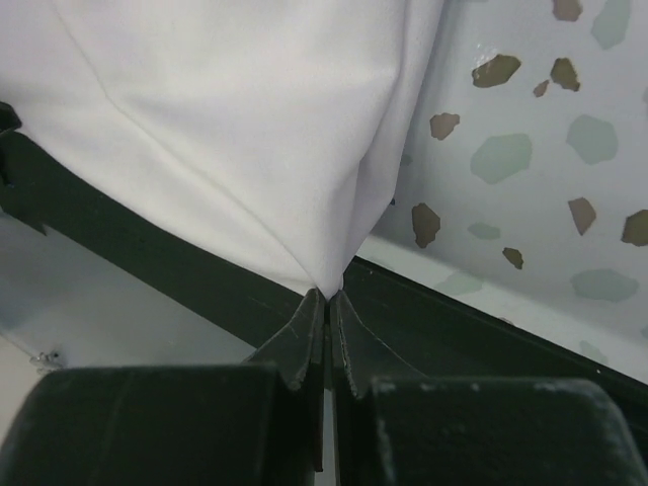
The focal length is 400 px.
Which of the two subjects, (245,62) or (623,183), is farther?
(245,62)

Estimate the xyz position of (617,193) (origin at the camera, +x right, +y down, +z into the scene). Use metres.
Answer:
(0.088, -0.017, 0.121)

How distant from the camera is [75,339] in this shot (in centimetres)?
50.8

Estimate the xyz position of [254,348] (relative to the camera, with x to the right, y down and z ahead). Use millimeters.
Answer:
(-55, 70, 281)

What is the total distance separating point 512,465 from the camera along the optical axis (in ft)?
0.094

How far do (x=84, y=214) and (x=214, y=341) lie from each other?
139 mm

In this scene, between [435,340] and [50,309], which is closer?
[435,340]

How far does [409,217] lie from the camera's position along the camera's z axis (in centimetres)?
16.4

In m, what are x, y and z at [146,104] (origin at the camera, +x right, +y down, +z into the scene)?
(-0.077, -0.060, 0.164)

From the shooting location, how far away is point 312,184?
13.1 centimetres

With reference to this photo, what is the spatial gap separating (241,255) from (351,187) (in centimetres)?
5.3

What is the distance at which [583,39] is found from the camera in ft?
0.345

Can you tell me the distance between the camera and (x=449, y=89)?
12.9cm

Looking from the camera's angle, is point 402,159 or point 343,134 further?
point 402,159

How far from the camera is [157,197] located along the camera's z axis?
0.564 ft

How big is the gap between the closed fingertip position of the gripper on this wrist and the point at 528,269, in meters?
0.076

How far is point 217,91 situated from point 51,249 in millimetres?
330

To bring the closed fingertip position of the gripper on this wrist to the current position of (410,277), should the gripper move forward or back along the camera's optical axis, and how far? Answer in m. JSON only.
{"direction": "forward", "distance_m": 0.031}

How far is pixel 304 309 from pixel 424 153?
73 millimetres

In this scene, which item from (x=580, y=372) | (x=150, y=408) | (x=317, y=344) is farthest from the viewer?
(x=580, y=372)

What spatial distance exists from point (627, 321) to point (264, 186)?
13.9cm

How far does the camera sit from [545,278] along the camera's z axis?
148 mm

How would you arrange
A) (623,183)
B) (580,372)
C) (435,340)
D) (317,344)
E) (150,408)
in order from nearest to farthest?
(150,408)
(317,344)
(623,183)
(580,372)
(435,340)

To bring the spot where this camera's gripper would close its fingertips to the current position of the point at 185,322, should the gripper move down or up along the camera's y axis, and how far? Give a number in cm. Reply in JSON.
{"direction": "down", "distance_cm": 4.0}

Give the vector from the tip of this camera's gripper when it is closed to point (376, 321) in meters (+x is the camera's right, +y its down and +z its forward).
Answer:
(0.024, 0.019, 0.054)

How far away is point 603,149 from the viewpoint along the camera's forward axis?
0.382 ft

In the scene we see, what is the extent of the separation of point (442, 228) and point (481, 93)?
53 mm
